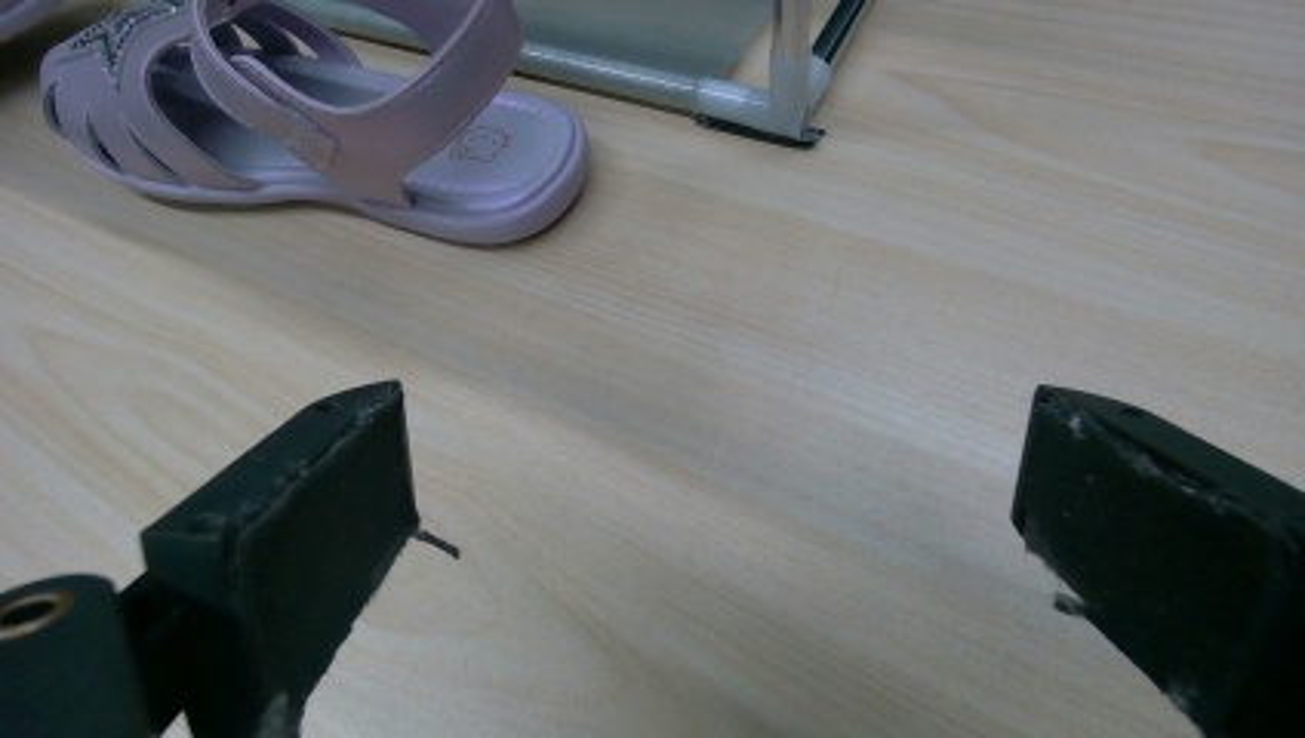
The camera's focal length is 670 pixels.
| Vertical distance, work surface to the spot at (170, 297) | 0.0 centimeters |
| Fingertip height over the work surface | 4.2 centimeters |
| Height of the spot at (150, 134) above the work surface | 3.2 centimeters |
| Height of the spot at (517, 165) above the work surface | 1.6 centimeters |
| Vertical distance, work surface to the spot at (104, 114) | 3.5 centimeters |
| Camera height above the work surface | 14.2 centimeters |
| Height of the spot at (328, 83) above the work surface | 1.5 centimeters |
